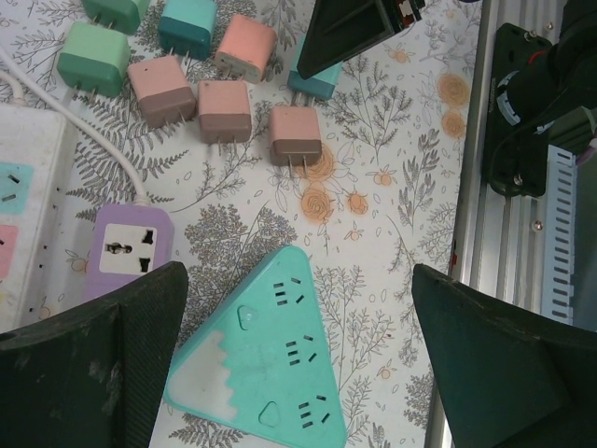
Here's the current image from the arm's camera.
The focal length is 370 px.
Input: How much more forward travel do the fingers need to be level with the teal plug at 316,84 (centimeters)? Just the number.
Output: 22.3
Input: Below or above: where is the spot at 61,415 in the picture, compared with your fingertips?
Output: Below.
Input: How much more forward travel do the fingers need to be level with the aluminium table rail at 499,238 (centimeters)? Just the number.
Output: 14.1
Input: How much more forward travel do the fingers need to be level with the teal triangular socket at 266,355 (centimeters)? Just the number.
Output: 1.0
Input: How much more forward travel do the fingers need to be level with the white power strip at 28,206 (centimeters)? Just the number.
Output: 8.0
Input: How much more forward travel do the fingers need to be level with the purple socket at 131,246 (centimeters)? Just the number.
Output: 6.7
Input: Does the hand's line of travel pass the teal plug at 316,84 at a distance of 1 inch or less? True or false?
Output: False.
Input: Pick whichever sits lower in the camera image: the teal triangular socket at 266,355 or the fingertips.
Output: The teal triangular socket at 266,355.
